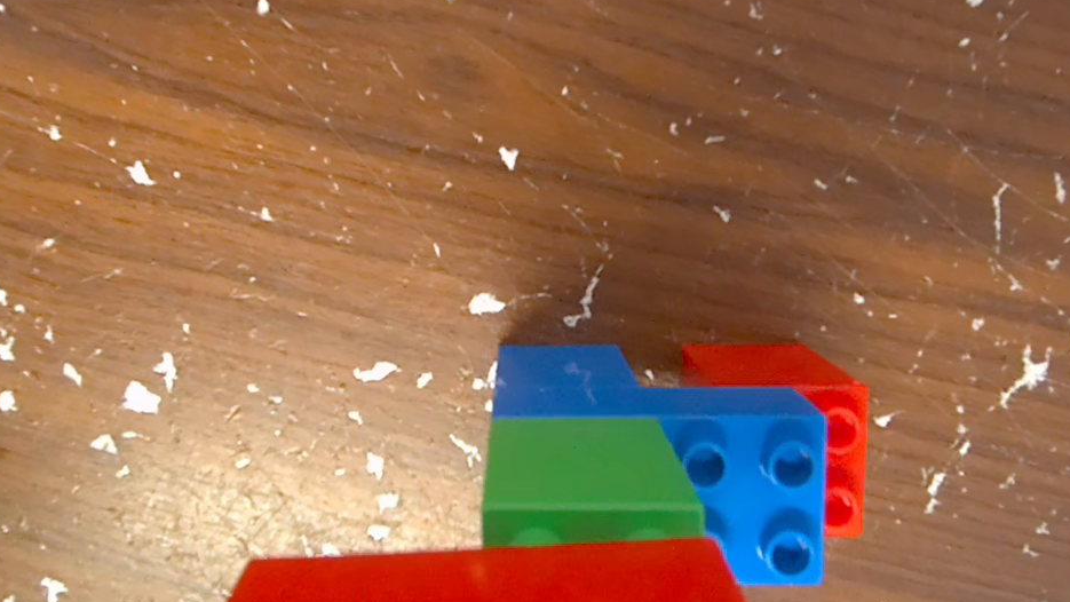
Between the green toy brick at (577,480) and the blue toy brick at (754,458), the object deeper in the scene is the blue toy brick.
